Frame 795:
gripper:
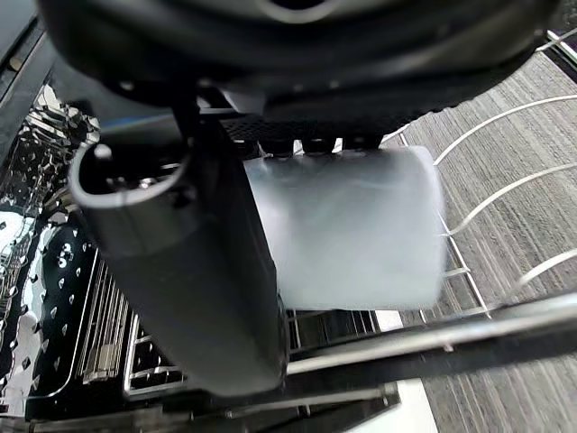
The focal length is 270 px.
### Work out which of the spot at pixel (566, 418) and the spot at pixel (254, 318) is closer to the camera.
Pretty sure it's the spot at pixel (254, 318).

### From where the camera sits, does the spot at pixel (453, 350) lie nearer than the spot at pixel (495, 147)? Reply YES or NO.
YES

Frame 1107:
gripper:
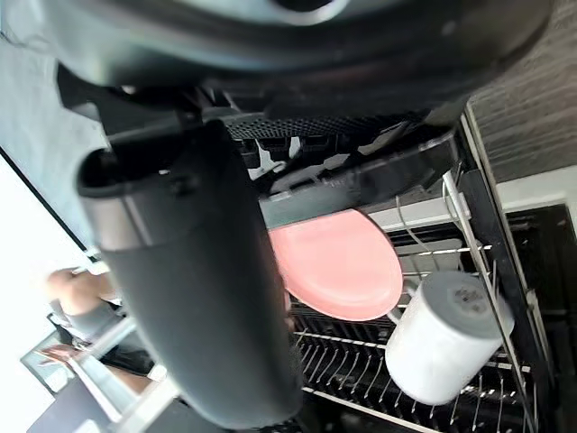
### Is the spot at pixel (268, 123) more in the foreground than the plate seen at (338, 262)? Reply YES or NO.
YES

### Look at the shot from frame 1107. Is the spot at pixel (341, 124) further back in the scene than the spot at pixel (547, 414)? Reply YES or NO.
NO

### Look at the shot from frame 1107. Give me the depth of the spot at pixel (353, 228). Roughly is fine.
Estimated at 272 millimeters.

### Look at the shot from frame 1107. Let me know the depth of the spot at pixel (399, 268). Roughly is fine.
About 261 millimeters from the camera.

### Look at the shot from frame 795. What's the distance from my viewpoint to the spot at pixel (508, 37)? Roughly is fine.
Maybe 43 millimeters.

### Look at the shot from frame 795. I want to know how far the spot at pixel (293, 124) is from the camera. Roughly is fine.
It's roughly 84 millimeters from the lens.

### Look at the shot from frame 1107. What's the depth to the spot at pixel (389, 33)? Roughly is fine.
40 millimeters.

